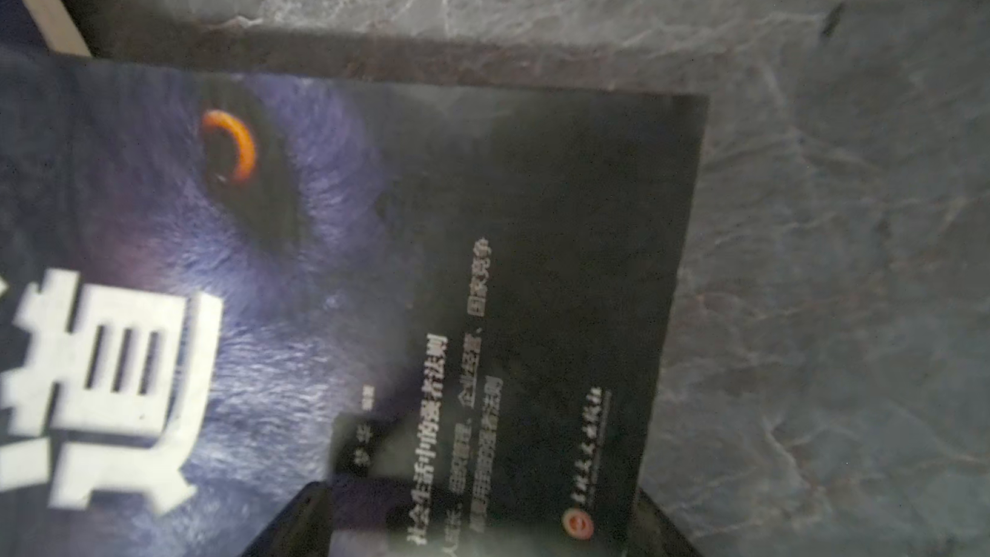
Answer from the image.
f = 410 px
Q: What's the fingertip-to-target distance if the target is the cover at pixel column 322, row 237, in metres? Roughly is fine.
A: 0.07
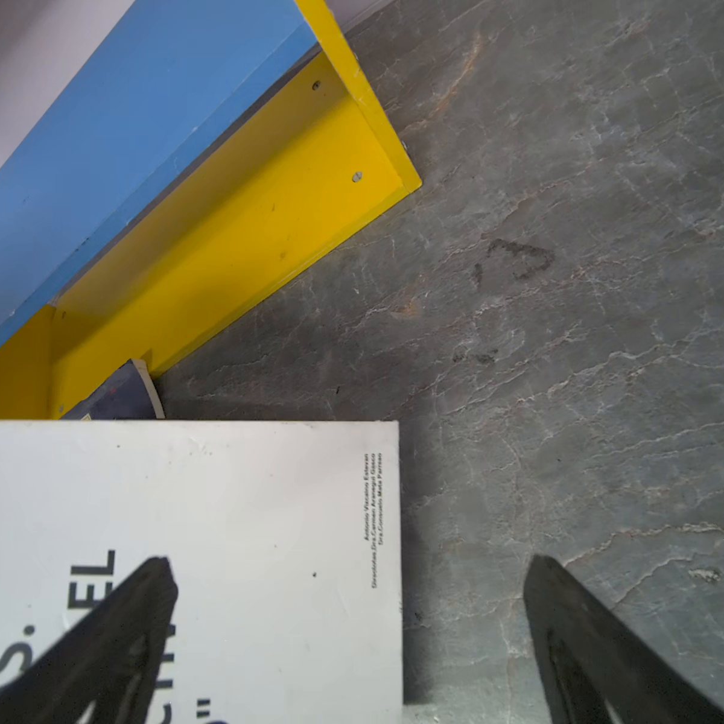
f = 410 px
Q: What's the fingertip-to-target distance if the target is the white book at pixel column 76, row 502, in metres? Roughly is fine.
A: 0.12
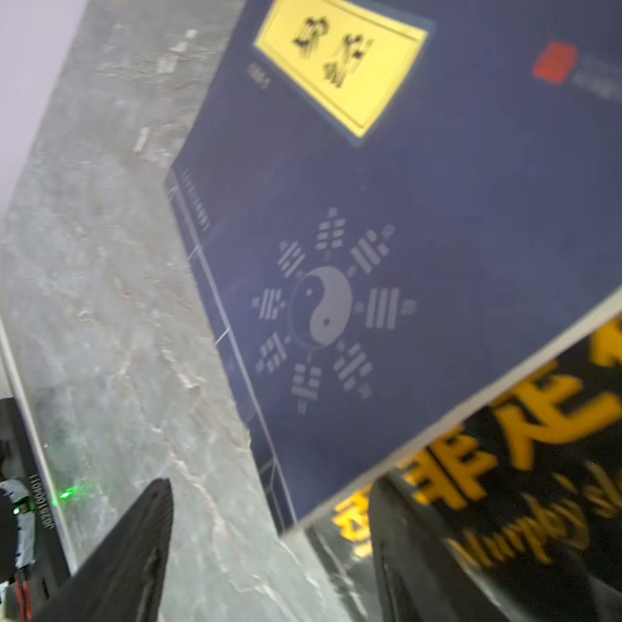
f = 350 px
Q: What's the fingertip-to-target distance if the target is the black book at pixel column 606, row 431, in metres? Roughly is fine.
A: 0.09
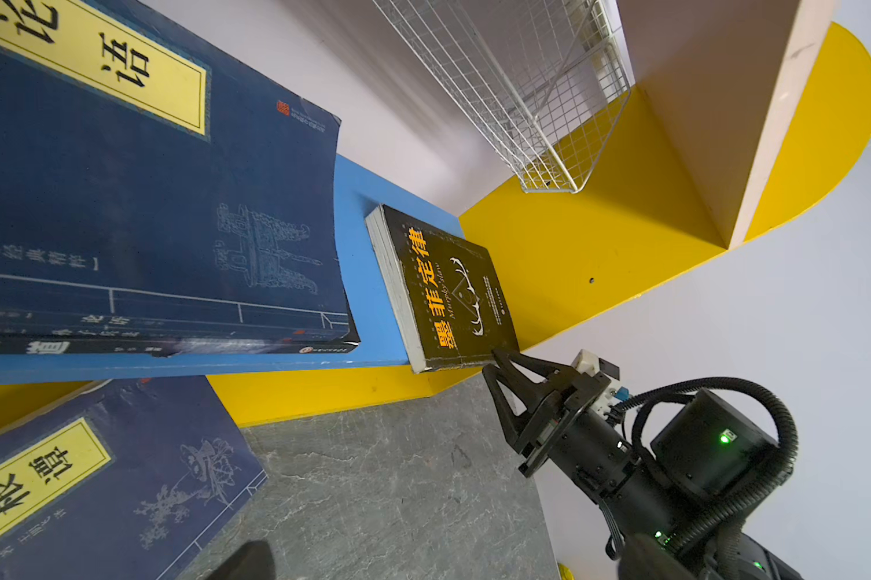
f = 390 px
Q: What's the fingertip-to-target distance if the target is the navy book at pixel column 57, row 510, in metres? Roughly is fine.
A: 0.25
